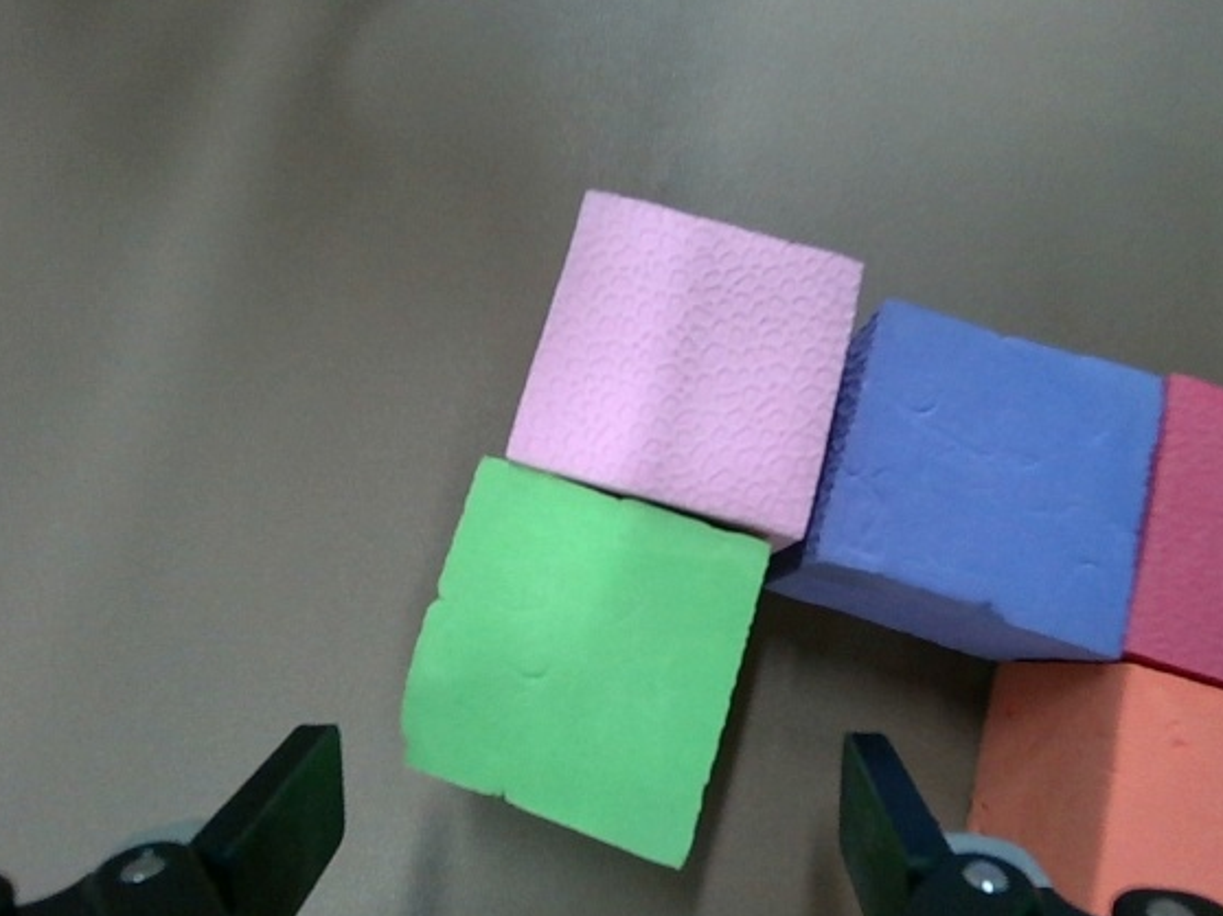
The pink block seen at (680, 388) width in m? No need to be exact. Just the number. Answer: 0.06
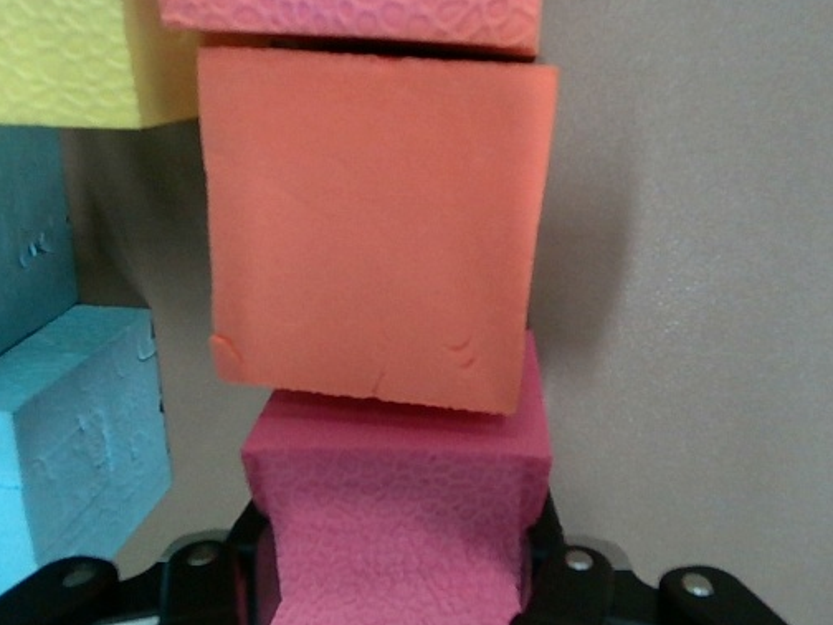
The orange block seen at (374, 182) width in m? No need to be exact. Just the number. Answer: 0.06
